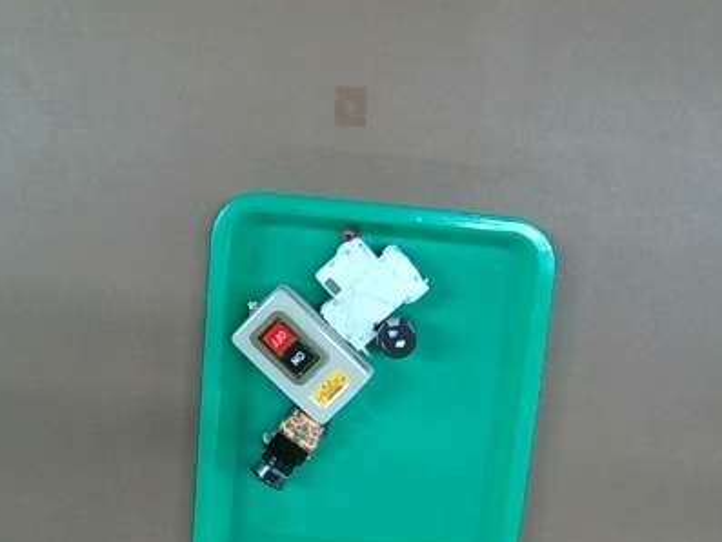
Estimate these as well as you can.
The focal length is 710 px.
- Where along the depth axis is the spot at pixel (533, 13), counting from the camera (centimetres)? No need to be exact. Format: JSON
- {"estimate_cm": 55}
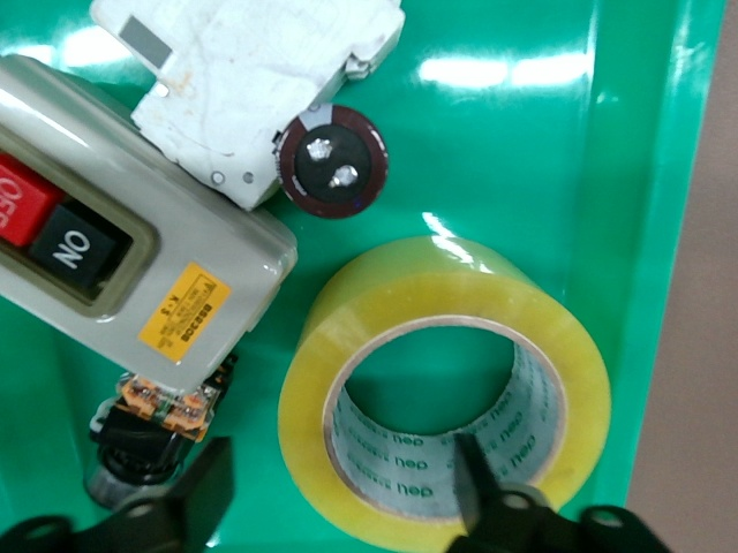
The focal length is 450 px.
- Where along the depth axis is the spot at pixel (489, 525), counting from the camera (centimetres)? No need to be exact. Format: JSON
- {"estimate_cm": 10}
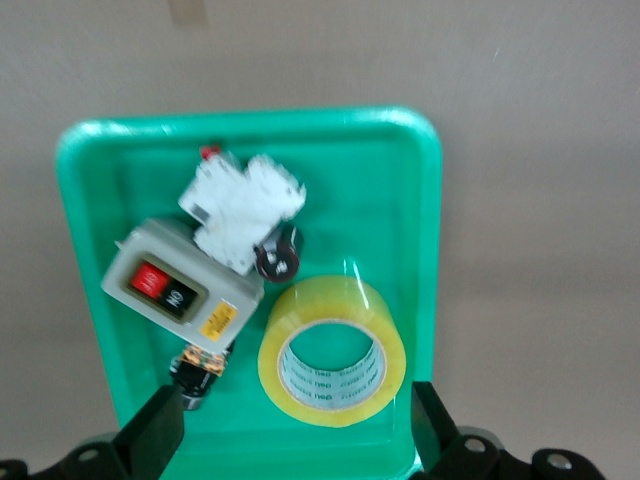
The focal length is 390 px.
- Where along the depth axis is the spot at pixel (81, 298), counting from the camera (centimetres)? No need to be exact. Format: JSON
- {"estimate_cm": 32}
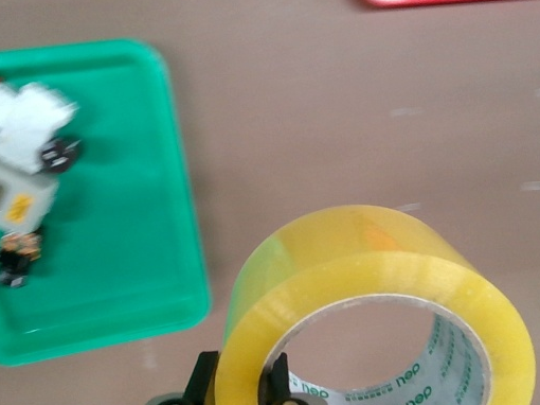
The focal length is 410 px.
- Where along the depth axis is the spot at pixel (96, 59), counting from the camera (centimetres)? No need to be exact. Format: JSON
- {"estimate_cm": 40}
